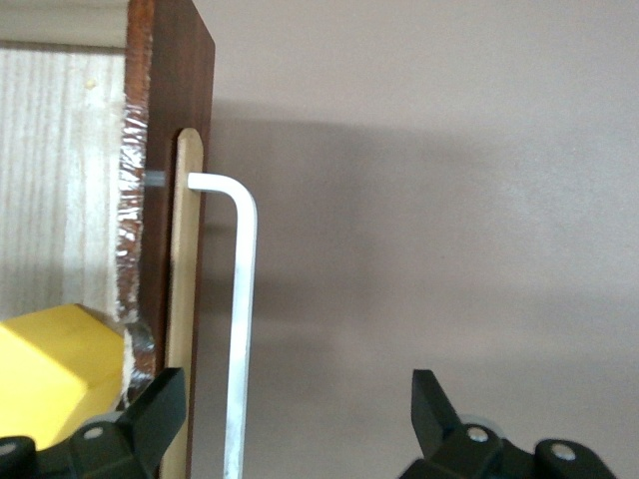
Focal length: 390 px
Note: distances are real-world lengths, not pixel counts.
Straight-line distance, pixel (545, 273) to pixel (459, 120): 0.141 metres.
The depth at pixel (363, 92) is 0.314 metres.
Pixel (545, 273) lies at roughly 0.309 metres from the camera.
